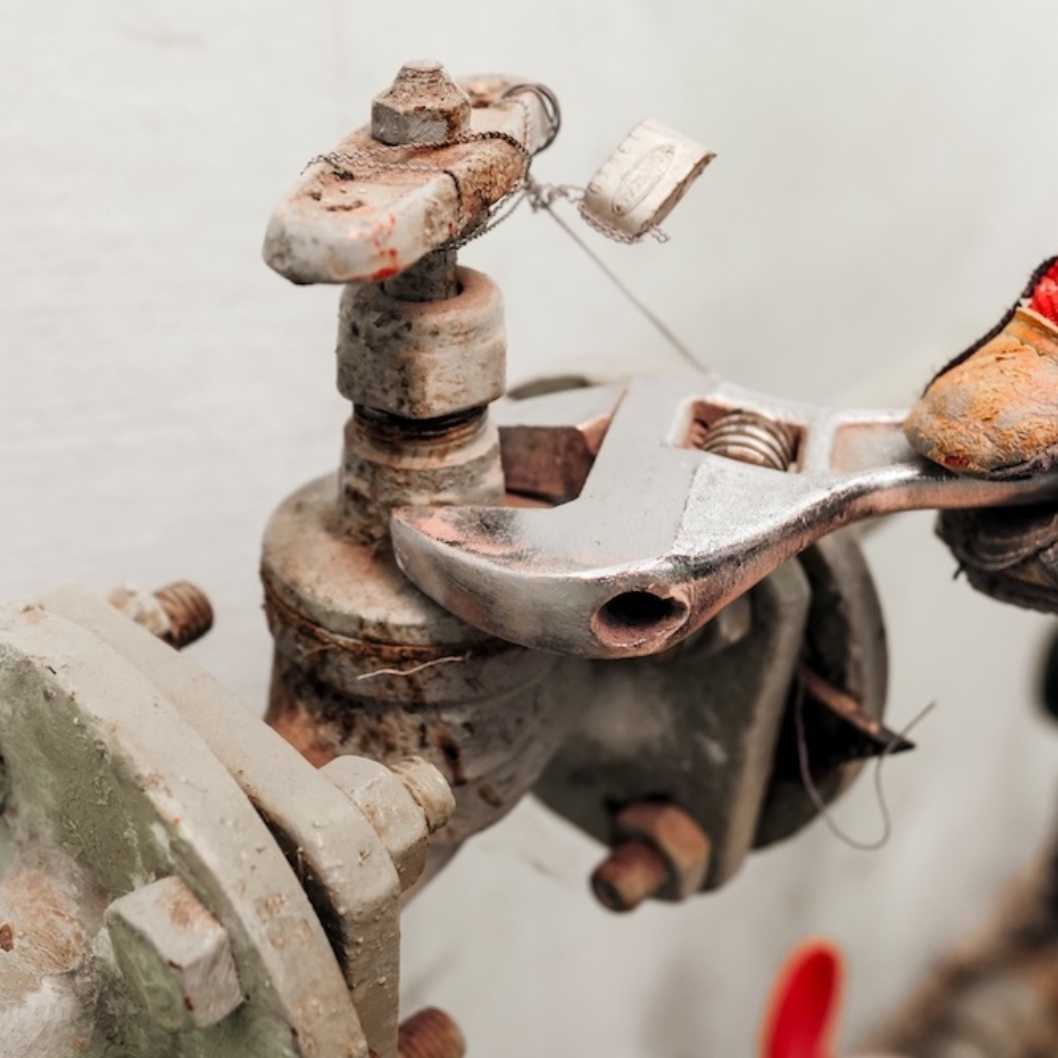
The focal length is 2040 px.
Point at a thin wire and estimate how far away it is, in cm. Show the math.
Position in the image: (612, 277)
Opposite edges: (529, 181), (701, 369)
Size in the image = √((701 − 529)² + (369 − 181)²) = 255 px
Actual size ≈ 5.7 cm
Distance from the camera = focal length × actual size / size in the image = 2040 × 5.7 / 255 = 45.6 cm
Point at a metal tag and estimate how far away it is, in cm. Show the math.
Position in the image: (642, 180)
Opposite edges: (594, 224), (687, 139)
Size in the image = √((687 − 594)² + (224 − 139)²) = 126 px
Actual size ≈ 2.6 cm
Distance from the camera = focal length × actual size / size in the image = 2040 × 2.6 / 126 = 42.1 cm
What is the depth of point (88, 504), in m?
0.543
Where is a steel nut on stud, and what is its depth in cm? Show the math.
Position in the image: (173, 957)
Opposite edges: (135, 890), (215, 1023)
Size in the image = √((215 − 135)² + (1023 − 890)²) = 155 px
Actual size ≈ 2.7 cm
Distance from the camera = focal length × actual size / size in the image = 2040 × 2.7 / 155 = 35.5 cm
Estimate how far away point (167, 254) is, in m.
0.531
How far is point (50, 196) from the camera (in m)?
0.501
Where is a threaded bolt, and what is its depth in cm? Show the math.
Position in the image: (652, 857)
Opposite edges: (599, 898), (696, 823)
Size in the image = √((696 − 599)² + (898 − 823)²) = 123 px
Actual size ≈ 3.2 cm
Distance from the camera = focal length × actual size / size in the image = 2040 × 3.2 / 123 = 53.1 cm
